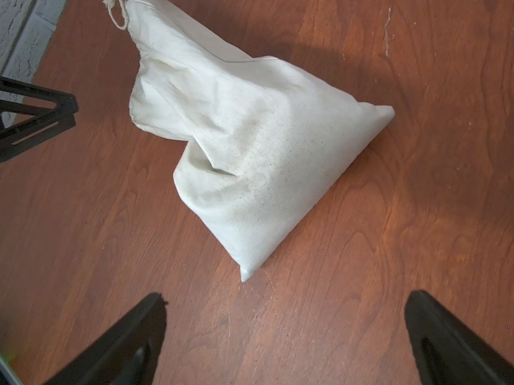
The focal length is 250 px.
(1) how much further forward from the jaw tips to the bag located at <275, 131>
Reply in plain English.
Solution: Depth-wise, along the approach, the bag located at <275, 131> lies in front of the fingers by 10.3 centimetres.
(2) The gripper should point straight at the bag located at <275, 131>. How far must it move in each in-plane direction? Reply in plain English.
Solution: To aim the arm at the bag located at <275, 131>, jog it 1.1 centimetres to the left and 2.9 centimetres up.
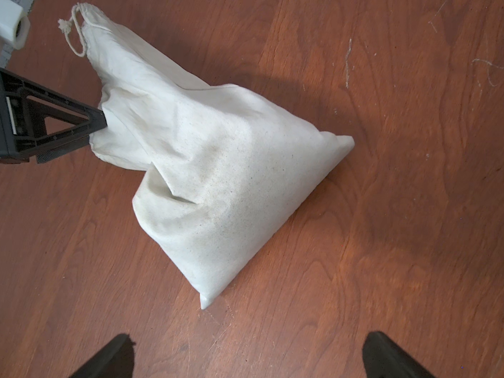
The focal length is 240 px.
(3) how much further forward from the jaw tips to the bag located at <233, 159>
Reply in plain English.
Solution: Depth-wise, along the approach, the bag located at <233, 159> lies in front of the fingers by 10.9 centimetres.
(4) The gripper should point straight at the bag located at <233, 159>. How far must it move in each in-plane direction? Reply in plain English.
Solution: To aim the arm at the bag located at <233, 159>, jog it 1.4 centimetres to the left and 4.0 centimetres up.
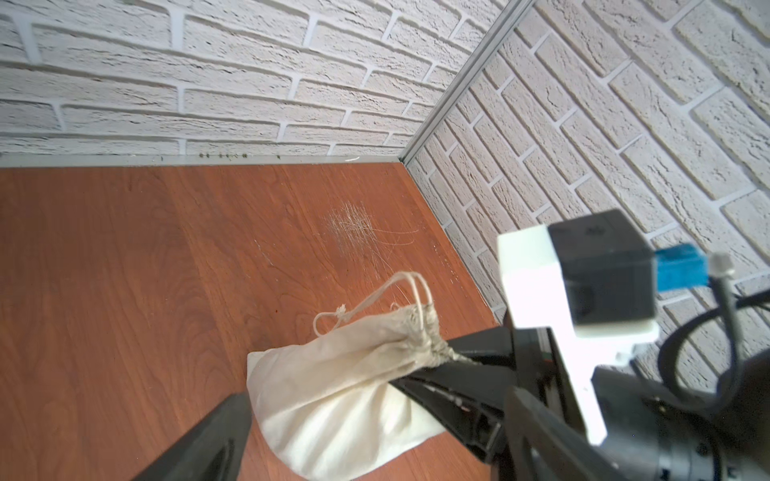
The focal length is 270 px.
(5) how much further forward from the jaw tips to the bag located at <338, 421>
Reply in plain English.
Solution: Depth-wise, along the approach, the bag located at <338, 421> lies in front of the fingers by 5.7 centimetres.
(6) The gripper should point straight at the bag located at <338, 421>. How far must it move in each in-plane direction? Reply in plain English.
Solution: To aim the arm at the bag located at <338, 421>, jog it 2.9 centimetres to the left and 10.1 centimetres down.
